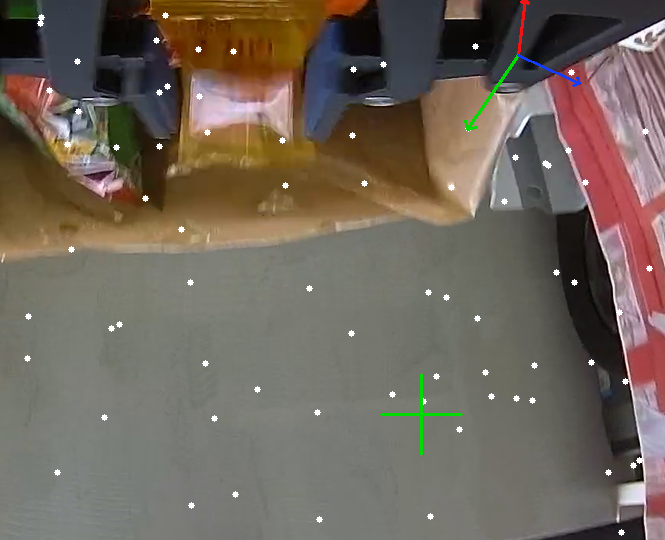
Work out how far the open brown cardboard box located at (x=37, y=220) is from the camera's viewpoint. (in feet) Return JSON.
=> {"value_ft": 0.9}
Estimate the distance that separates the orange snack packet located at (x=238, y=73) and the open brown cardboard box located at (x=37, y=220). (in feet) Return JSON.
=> {"value_ft": 0.6}
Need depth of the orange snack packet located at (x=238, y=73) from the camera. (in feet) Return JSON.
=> {"value_ft": 0.5}
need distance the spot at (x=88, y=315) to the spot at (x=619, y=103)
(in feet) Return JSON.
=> {"value_ft": 4.2}
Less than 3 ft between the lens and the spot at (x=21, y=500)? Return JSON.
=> {"value": false}
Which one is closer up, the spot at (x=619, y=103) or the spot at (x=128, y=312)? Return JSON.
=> {"value": "spot at (x=619, y=103)"}
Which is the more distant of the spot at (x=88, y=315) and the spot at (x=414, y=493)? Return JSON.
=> {"value": "spot at (x=88, y=315)"}
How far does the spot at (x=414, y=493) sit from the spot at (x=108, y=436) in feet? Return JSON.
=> {"value_ft": 2.4}
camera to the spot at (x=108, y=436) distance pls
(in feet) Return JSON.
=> {"value_ft": 4.2}
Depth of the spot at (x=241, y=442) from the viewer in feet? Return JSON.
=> {"value_ft": 4.1}
